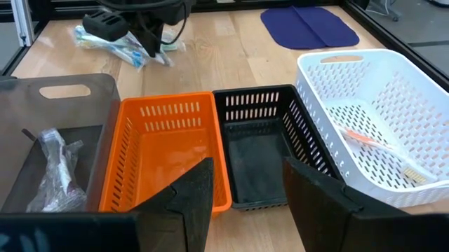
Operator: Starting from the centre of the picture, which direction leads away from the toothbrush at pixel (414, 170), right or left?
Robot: Left
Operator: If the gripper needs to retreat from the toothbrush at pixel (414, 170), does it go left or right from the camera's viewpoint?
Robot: Left
